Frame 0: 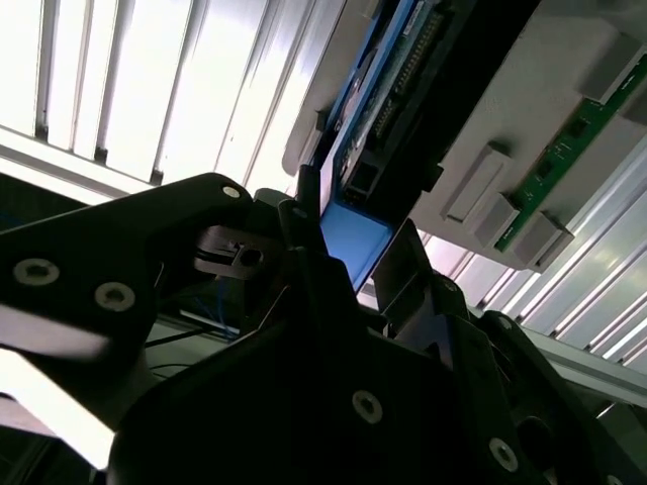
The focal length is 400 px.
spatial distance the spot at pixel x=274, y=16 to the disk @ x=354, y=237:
17.2 cm
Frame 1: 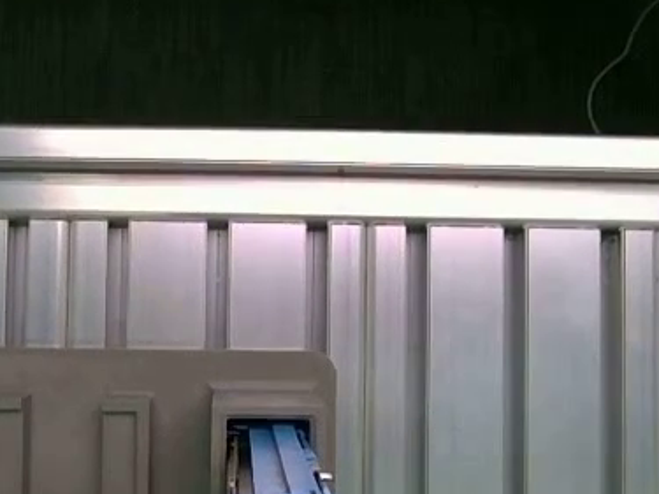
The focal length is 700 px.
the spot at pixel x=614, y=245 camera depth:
30.0 cm
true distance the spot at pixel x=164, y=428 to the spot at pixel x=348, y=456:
7.4 cm
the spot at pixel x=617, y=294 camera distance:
29.8 cm
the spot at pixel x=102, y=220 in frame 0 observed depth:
8.0 cm
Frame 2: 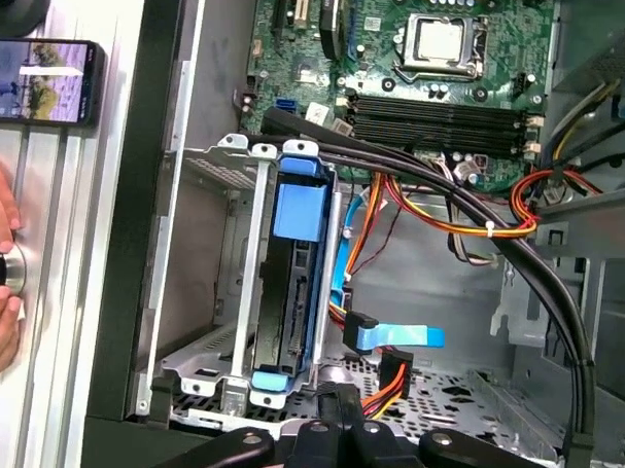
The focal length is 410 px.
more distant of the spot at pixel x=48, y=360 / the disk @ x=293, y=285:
The spot at pixel x=48, y=360
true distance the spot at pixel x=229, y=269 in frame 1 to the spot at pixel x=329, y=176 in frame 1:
5.5 cm
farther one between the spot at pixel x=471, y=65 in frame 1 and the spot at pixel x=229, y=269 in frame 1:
The spot at pixel x=471, y=65 in frame 1
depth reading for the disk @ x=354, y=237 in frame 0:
12.3 cm
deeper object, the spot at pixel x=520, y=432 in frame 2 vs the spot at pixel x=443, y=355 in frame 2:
The spot at pixel x=443, y=355 in frame 2
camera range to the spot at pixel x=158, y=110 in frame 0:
26.0 cm
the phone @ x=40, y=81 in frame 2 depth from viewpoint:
37.6 cm
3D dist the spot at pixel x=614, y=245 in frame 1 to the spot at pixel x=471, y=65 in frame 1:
89.5 cm
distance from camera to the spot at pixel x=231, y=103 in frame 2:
32.9 cm
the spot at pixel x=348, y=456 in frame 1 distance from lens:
27.6 cm
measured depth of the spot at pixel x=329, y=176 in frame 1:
28.2 cm
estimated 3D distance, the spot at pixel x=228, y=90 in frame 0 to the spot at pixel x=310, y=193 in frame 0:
15.6 cm
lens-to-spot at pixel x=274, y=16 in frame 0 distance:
23.0 cm
